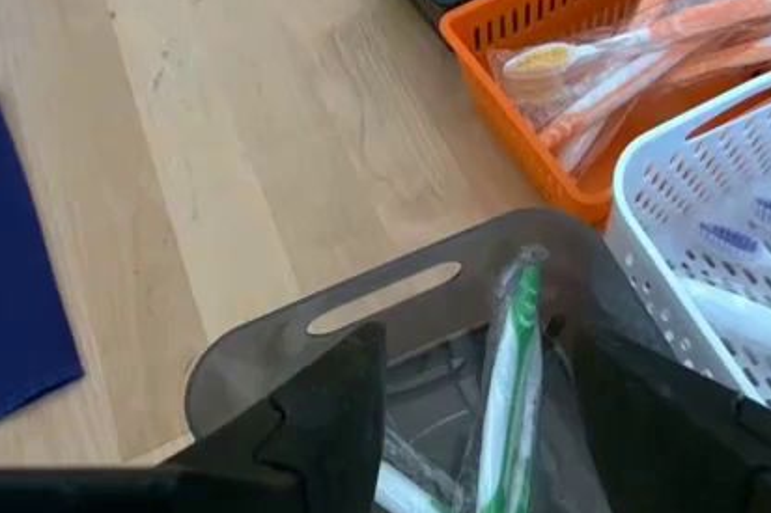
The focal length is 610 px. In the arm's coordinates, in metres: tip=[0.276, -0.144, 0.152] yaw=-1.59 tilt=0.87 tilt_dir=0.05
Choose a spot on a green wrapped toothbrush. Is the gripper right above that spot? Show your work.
Green wrapped toothbrush: pixel (508, 392)
Where the gripper would land: (474, 457)
Error right in the image ≈ 0.014 m
Error up in the image ≈ 0.020 m
Image right, in the arm's axes = (cos(yaw), sin(yaw)) = (cos(-1.59), sin(-1.59)) = (-0.019, -1.000)
Image up, in the arm's axes = (-sin(yaw), cos(yaw)) = (1.000, -0.019)
Move = error right × image right + error up × image up = 0.014 × (-0.019, -1.000) + 0.020 × (1.000, -0.019) = (0.020, -0.014) m
Goal = tip + move = (0.276, -0.144) + (0.020, -0.014) = (0.296, -0.158) m
Length of the move = √(0.020² + (-0.014)²) = 0.024 m
Lined up (within 0.02 m)? 0.024 ≥ 0.02, so no
